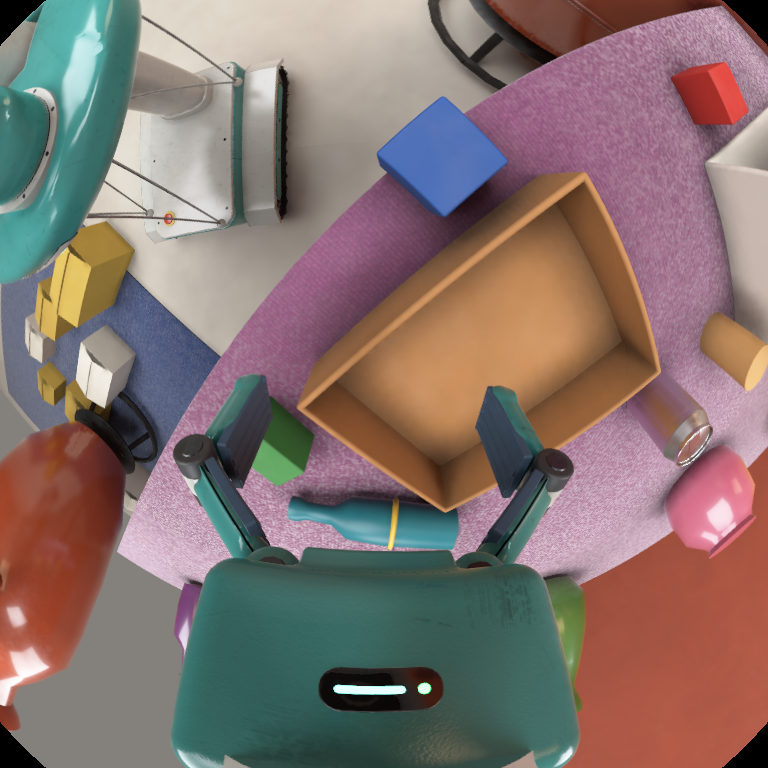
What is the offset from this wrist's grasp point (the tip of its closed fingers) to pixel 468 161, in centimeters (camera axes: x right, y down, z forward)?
(4.6, -12.1, -1.2)

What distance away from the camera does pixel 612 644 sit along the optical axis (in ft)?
3.120

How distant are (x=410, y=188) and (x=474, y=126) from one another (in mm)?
51

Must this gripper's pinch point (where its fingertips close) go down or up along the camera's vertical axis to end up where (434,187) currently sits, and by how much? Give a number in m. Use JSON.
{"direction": "up", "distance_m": 0.108}

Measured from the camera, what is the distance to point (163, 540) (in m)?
0.500

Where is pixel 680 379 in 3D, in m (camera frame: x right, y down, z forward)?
(0.355, -0.005, 0.248)

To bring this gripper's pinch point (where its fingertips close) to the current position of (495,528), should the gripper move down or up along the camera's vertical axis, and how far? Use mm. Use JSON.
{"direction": "down", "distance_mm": 31}

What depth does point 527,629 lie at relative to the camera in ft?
0.125

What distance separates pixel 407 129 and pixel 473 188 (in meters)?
0.046

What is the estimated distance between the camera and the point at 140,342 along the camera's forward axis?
1.130 m

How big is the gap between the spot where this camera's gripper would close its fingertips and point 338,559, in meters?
0.086

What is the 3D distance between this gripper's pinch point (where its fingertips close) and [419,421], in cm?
14.6

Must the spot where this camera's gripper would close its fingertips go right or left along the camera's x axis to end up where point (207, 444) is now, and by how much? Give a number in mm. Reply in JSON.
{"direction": "left", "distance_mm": 54}

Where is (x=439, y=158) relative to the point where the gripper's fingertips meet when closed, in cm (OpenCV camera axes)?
(3.1, -12.1, -1.2)

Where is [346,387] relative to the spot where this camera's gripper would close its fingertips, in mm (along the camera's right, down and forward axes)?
(-28, -5, 120)

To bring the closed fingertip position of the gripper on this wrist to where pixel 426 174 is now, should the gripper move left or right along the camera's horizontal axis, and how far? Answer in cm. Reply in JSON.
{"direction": "right", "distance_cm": 2.5}

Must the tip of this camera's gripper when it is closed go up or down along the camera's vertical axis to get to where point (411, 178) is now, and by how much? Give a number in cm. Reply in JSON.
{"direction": "up", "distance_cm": 11.1}

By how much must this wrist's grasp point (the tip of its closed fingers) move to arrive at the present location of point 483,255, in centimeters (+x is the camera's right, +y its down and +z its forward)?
(5.5, -7.4, 0.7)

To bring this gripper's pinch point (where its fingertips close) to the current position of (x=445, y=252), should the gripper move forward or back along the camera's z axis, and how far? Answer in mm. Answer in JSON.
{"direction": "forward", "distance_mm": 49}

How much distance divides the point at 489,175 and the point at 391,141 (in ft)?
0.174
